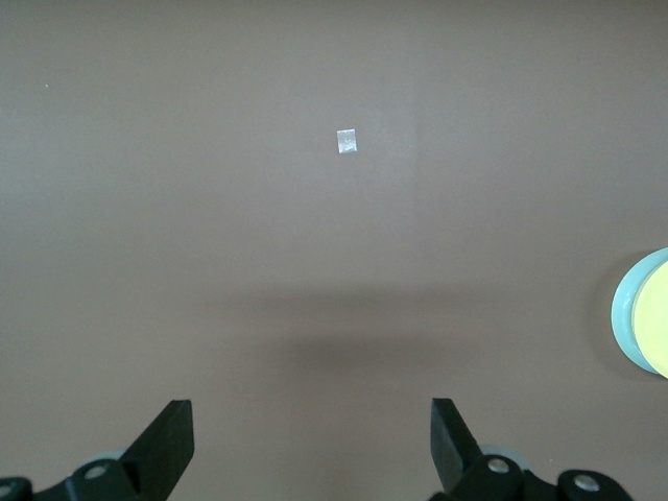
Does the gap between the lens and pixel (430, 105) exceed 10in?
yes
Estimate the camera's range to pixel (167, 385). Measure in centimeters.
60.0cm
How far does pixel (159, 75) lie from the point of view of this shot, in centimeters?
54.7cm
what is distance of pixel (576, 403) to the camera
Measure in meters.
0.565m
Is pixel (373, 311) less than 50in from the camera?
yes
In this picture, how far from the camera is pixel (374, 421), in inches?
23.1in
